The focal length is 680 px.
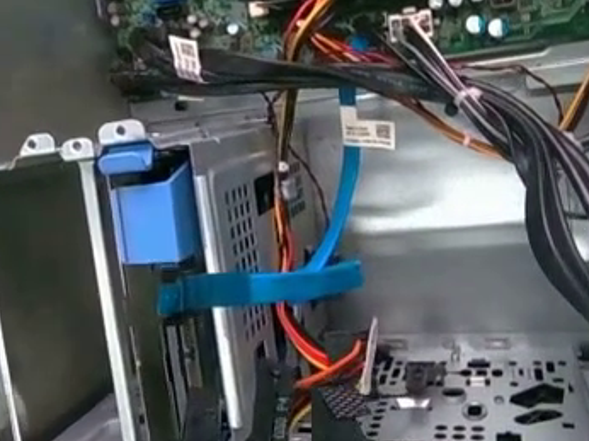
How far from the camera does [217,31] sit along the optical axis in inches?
13.51

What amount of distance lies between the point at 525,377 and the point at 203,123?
0.668 ft

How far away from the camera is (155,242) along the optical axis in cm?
22.1

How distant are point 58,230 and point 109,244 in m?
0.083

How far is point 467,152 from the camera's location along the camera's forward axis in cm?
34.1

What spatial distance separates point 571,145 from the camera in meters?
0.249

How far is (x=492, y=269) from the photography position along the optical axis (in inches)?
13.82

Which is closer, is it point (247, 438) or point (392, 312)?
point (247, 438)

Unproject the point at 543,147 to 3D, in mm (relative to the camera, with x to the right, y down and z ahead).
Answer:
(87, -26, 245)

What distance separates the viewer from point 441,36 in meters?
0.315

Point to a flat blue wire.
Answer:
(266, 285)

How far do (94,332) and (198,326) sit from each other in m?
0.109

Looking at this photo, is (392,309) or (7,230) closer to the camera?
(7,230)

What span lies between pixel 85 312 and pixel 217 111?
12.7cm

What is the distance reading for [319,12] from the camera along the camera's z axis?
0.872ft

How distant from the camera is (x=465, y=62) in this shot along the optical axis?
32.1 cm

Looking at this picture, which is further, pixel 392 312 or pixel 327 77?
pixel 392 312

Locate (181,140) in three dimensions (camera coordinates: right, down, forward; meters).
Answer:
(-0.038, -0.027, 0.224)
